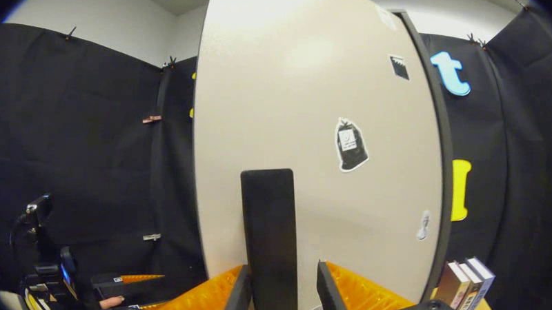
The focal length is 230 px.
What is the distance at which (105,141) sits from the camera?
82.0 cm

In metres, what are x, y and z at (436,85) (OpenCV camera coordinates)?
(0.252, -0.130, 0.268)

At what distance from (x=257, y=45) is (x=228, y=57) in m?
0.029

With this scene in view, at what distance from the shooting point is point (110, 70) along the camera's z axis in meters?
0.862

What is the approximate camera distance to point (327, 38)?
0.189 m

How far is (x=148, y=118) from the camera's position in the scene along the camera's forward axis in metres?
1.055

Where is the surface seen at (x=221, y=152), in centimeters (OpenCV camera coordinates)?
(-3.3, -0.2, 13.4)

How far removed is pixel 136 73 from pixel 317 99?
1.259 m

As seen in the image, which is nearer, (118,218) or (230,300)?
(230,300)

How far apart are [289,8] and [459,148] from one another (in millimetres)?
841

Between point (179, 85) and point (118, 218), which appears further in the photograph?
point (179, 85)

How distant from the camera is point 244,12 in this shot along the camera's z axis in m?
0.153

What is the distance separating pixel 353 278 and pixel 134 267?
45.05 inches

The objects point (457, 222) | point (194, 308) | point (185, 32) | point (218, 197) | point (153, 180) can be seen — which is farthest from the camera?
point (185, 32)

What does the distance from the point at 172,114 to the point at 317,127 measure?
3.561 feet

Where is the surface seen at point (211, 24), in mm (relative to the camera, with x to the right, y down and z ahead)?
(-50, -116, 140)

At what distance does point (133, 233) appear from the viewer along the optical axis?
85.5 cm

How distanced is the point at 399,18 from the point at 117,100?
47.08 inches

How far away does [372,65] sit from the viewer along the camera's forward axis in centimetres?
21.3

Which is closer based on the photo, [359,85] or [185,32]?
[359,85]

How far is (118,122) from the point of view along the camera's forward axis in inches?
35.08

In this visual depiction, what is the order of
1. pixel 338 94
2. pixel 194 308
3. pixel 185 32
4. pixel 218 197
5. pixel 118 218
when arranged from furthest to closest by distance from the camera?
pixel 185 32, pixel 118 218, pixel 338 94, pixel 218 197, pixel 194 308

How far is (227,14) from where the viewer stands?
5.77 inches
